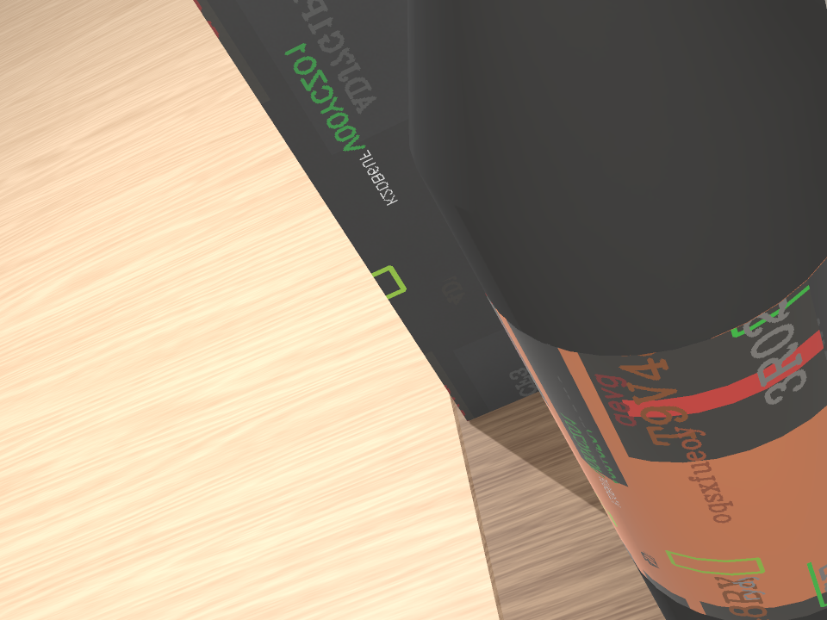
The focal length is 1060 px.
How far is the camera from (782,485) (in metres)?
0.219

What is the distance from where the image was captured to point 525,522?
1.172 ft

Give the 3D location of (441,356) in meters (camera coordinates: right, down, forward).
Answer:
(0.010, 0.016, 0.370)

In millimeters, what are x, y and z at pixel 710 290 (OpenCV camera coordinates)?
(50, -3, 178)

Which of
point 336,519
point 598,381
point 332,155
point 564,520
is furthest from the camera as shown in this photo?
point 336,519

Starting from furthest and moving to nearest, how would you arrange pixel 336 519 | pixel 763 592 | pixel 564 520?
pixel 336 519 → pixel 564 520 → pixel 763 592

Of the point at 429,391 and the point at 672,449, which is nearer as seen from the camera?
the point at 672,449

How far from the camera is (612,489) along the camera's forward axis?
0.240m

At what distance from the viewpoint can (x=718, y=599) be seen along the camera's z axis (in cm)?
25.8

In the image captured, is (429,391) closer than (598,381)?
No

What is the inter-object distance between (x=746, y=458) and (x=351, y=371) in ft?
4.138

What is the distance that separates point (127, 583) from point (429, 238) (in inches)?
46.13

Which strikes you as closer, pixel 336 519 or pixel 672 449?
pixel 672 449

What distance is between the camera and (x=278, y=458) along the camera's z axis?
1.410 meters

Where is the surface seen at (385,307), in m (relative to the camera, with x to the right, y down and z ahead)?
(-0.040, -0.003, 1.518)

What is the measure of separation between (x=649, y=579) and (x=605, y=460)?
69mm

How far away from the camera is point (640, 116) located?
0.517ft

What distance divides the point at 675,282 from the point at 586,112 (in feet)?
0.115

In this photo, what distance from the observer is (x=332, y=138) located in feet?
0.995

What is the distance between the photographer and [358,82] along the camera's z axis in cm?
29.3

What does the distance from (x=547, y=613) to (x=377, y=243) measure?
128mm

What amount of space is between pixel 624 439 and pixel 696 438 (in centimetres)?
1.5

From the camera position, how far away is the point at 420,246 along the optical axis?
33.5cm
